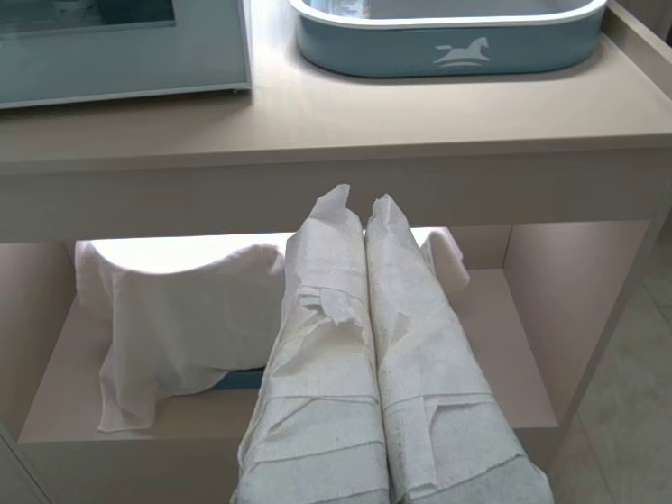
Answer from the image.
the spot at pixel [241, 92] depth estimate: 619 mm
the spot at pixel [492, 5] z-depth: 793 mm
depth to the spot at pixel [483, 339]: 1008 mm
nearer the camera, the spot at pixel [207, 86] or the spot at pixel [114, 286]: The spot at pixel [207, 86]
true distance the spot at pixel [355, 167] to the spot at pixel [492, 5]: 390 mm
